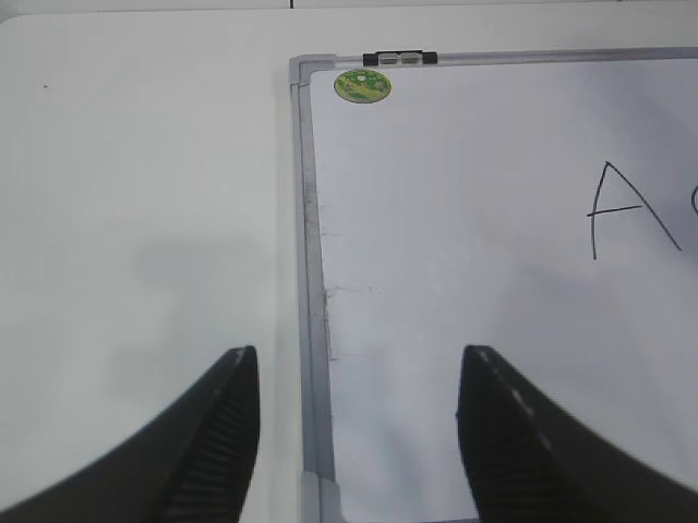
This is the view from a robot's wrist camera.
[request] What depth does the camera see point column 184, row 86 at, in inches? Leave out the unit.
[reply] 19.8
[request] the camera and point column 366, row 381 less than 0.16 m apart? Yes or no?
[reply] no
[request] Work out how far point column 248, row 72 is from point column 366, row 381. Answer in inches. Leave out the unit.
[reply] 13.3
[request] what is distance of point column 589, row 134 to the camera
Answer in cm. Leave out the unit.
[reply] 46.8
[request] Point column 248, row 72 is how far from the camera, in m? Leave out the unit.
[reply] 0.521
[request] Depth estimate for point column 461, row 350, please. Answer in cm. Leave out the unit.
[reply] 33.4
